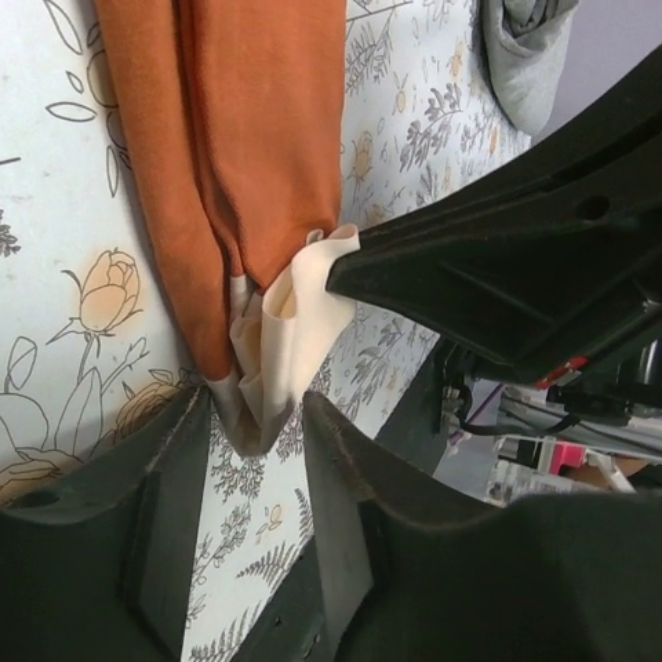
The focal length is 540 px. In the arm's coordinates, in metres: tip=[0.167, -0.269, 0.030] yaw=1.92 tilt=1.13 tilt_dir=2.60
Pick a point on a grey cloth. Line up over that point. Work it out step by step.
Grey cloth: at (524, 31)
Spot straight below the gripper: (253, 401)
Error right in the image ≈ 0.270 m
Error up in the image ≈ 0.148 m
Image right, in the arm's axes = (cos(yaw), sin(yaw)) = (cos(1.92), sin(1.92)) = (-0.342, 0.940)
Image up, in the arm's axes = (-sin(yaw), cos(yaw)) = (-0.940, -0.342)
Move = error right * image right + error up * image up = 0.270 * (-0.342, 0.940) + 0.148 * (-0.940, -0.342) = (-0.231, 0.203) m
Target = tip + move = (0.167, -0.269) + (-0.231, 0.203) = (-0.064, -0.066) m
Length of the move = sqrt((-0.231)^2 + 0.203^2) = 0.308 m
Lined up before moving (within 0.02 m)? 0.308 >= 0.02, so no
